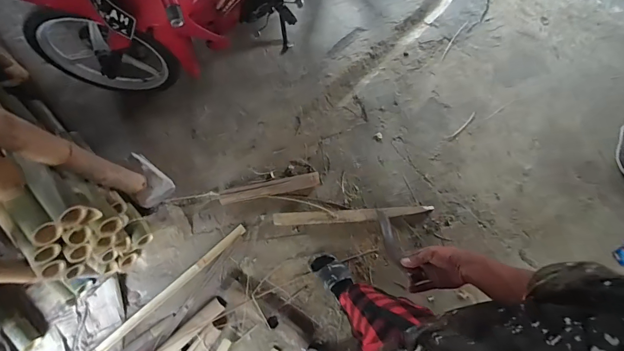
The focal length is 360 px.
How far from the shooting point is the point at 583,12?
1.848 m

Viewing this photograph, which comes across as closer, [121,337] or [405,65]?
[121,337]

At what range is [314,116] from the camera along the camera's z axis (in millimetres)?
1656

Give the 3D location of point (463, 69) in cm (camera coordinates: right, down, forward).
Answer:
(72.3, -50.6, 172.2)

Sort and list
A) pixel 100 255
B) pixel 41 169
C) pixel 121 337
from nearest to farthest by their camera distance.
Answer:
1. pixel 41 169
2. pixel 100 255
3. pixel 121 337

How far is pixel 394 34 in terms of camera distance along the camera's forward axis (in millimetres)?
1815

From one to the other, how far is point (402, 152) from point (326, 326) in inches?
32.26

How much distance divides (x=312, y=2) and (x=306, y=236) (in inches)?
46.75

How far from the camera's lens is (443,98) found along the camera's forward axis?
1706mm

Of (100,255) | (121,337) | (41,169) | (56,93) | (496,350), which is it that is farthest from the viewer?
(56,93)

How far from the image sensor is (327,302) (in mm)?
1483

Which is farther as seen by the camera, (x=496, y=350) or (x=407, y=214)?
(x=407, y=214)

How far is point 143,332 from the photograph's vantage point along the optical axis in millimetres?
1438

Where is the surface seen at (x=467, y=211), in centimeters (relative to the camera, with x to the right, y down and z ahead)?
(67.4, 15.6, 156.9)

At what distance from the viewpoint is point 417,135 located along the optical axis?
5.463 ft

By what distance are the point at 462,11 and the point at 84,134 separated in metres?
1.976

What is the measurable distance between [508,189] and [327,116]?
86.8 cm

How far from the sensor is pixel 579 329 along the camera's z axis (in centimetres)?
24.3

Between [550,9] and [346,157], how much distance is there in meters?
1.345

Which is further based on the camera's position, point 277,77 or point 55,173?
point 277,77

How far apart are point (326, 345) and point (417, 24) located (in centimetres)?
158.0

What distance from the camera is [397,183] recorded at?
5.213 ft

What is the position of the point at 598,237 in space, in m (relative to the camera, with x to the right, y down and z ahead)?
(1.206, 0.260, 1.517)
